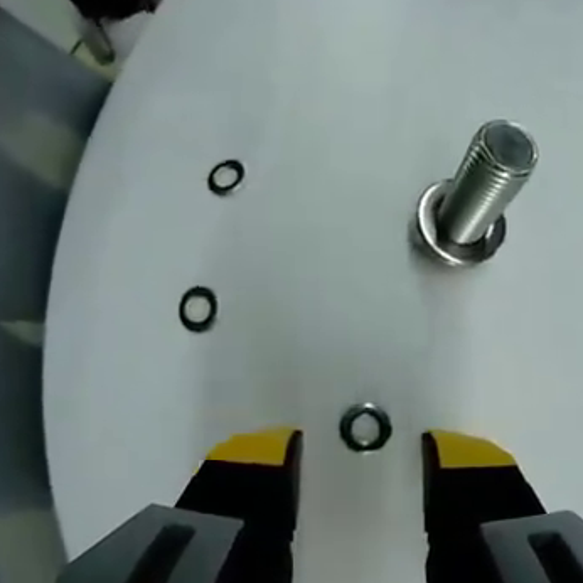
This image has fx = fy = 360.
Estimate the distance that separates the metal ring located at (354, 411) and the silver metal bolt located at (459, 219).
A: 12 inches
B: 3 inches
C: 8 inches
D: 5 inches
B
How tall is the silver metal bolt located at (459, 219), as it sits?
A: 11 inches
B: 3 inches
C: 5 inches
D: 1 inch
B
